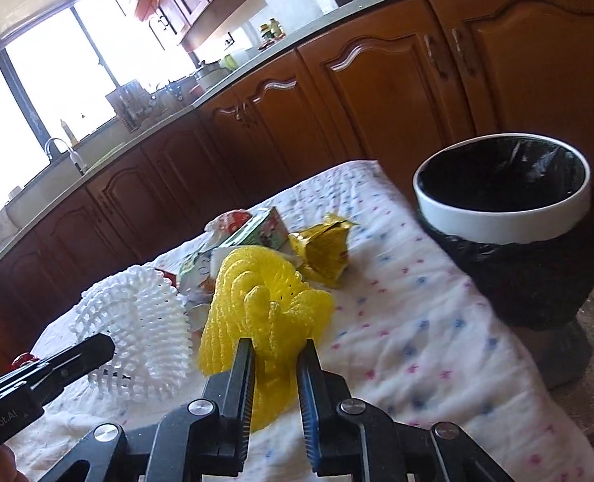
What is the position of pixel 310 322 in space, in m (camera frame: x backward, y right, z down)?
(-0.122, 0.006, 0.032)

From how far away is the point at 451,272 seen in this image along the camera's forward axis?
0.218m

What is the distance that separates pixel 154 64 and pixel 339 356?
228.1cm

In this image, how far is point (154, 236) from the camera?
1461 millimetres

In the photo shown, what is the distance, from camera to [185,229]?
154.6cm

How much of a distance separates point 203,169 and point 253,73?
0.678 metres

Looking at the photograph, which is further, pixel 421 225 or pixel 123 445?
pixel 421 225

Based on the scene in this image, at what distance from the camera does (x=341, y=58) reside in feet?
2.372

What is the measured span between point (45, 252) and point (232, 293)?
1562 millimetres

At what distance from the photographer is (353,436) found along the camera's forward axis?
0.068 meters

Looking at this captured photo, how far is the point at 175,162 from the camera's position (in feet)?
4.766

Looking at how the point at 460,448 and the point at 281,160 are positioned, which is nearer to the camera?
the point at 460,448

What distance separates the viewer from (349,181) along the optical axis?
0.440 metres

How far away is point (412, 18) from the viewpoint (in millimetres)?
512

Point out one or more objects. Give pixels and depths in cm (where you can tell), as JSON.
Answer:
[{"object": "black liner", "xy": [505, 202], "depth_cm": 34.0}, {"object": "yellow foam fruit net", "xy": [260, 303]}, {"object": "yellow wrapper", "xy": [324, 248], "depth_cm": 26.7}, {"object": "white net", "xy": [143, 318]}]

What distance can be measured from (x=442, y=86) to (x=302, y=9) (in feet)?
2.385

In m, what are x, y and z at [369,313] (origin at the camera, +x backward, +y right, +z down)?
(-0.226, 0.055, 0.054)

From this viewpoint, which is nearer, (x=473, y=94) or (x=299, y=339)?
(x=299, y=339)
